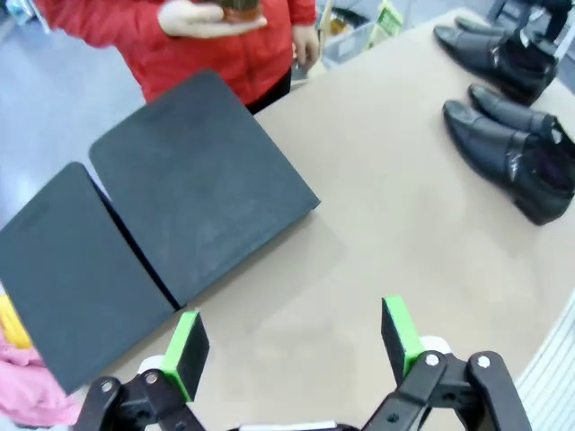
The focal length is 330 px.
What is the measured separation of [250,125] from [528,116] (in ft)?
1.528

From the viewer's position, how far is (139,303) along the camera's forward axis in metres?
0.355

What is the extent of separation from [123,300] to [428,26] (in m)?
0.804

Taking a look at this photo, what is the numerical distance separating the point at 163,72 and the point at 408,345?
567mm

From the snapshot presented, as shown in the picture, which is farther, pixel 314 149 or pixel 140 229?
pixel 314 149

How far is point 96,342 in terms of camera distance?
33.9 centimetres

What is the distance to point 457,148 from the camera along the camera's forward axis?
49.5 cm

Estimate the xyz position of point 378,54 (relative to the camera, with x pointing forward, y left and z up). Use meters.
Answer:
(0.581, -0.179, 0.334)

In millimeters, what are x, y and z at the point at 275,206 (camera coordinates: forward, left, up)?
(396, 17, 18)

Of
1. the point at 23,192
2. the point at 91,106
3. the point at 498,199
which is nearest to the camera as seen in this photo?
the point at 498,199

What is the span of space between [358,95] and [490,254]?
346 mm

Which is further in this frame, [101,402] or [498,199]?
[498,199]

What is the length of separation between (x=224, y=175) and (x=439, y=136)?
365mm

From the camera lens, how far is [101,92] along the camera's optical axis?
1890mm

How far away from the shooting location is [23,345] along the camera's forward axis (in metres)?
0.596

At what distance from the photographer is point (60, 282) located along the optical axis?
13.62 inches

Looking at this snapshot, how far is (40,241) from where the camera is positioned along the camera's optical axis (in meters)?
0.351

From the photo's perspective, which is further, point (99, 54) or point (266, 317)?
point (99, 54)

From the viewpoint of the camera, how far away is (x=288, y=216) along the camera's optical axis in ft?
1.296

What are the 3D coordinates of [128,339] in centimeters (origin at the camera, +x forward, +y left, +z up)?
(34.5, 19.5, -14.4)

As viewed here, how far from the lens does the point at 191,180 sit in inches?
15.34

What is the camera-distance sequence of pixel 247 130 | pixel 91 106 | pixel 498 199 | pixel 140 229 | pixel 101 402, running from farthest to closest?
pixel 91 106 > pixel 498 199 > pixel 247 130 > pixel 140 229 > pixel 101 402

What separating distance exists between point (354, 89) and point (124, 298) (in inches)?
19.51
